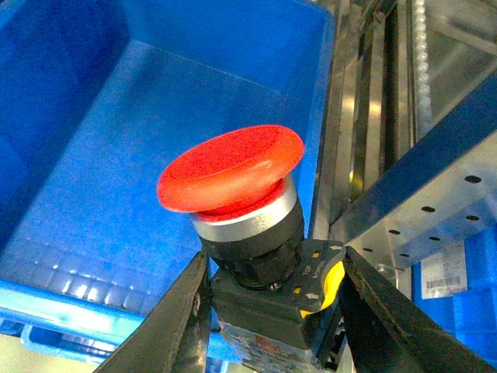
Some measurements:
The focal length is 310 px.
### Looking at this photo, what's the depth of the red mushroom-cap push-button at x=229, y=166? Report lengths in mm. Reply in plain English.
Seen from the camera, the red mushroom-cap push-button at x=229, y=166 lies at a depth of 68 mm.

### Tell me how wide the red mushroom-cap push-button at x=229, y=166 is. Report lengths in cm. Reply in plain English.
A gripper closing on the red mushroom-cap push-button at x=229, y=166 needs an opening of about 3.3 cm.

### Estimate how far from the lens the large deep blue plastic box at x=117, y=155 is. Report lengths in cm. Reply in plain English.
The large deep blue plastic box at x=117, y=155 is at a depth of 43.2 cm.

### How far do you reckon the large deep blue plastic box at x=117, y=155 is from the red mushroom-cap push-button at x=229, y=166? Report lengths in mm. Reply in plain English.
A straight line from the large deep blue plastic box at x=117, y=155 to the red mushroom-cap push-button at x=229, y=166 would be 408 mm long.

